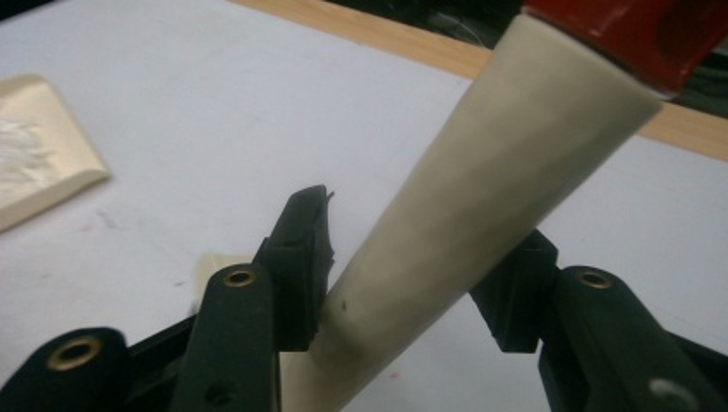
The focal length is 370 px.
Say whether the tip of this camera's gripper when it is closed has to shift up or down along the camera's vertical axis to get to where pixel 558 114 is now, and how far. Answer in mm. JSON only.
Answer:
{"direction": "up", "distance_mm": 20}

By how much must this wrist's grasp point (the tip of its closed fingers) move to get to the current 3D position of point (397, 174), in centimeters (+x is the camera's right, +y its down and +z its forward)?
(1.7, -3.0, 16.7)

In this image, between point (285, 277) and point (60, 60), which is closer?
point (285, 277)

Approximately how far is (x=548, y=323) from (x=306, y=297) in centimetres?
4.8

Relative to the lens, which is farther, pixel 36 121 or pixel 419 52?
pixel 419 52

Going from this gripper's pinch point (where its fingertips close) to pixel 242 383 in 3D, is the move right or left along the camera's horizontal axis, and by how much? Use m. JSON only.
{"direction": "left", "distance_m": 0.025}

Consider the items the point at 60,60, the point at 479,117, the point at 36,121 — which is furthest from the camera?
the point at 60,60

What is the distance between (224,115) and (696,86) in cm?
190.3

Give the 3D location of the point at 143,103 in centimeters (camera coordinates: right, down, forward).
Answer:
(-20.1, -9.3, 33.9)

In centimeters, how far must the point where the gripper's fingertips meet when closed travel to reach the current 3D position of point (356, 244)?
13.1

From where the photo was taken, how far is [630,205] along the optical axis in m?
0.26

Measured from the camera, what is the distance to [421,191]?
0.07 metres

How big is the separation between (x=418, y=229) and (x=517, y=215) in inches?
0.72

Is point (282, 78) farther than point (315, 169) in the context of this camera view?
Yes

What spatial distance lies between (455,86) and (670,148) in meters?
0.18

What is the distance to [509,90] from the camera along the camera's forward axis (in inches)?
2.30

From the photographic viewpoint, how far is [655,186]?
26.7 centimetres

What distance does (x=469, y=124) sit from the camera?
64mm

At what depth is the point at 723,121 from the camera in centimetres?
33.7

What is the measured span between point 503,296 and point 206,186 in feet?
0.81

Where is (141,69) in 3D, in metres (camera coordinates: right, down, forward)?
(-0.225, -0.139, 0.377)

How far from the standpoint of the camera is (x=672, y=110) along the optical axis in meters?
0.35

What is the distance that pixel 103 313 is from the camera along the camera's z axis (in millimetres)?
213

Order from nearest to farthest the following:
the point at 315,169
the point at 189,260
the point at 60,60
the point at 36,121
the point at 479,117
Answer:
the point at 479,117 < the point at 189,260 < the point at 315,169 < the point at 36,121 < the point at 60,60

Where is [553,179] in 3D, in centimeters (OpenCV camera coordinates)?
(3.1, -0.4, 6.1)

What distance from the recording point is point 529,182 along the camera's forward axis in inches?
2.41

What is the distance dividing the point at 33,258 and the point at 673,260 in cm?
40.4
